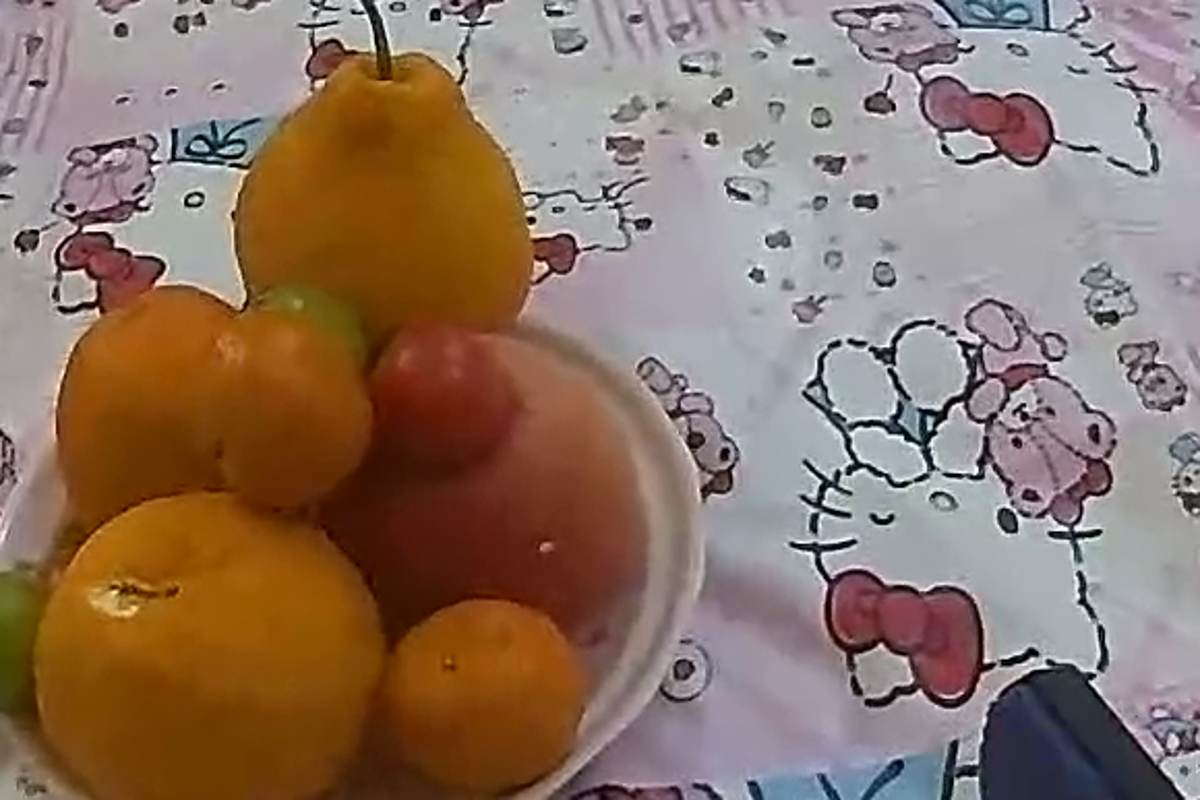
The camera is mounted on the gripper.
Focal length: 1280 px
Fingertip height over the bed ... 7 inches
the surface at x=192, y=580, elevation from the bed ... 3 inches
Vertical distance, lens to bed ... 11 inches
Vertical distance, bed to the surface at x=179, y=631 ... 3 inches
